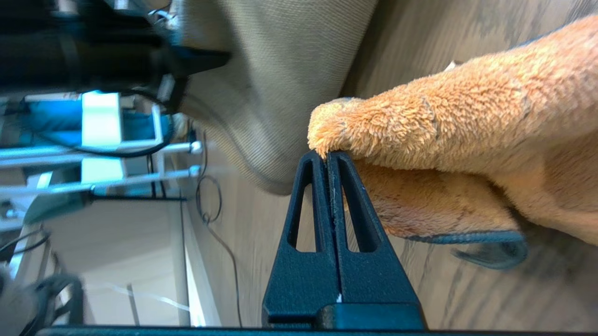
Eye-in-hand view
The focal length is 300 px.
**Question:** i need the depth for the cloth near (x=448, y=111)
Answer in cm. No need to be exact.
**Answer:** approximately 14 centimetres

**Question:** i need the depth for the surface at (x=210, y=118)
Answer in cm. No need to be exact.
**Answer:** approximately 37 centimetres

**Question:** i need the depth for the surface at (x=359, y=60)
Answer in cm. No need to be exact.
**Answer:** approximately 35 centimetres

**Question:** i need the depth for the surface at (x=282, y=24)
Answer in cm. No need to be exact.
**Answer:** approximately 27 centimetres

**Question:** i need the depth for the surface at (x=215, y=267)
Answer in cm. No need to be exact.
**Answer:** approximately 122 centimetres

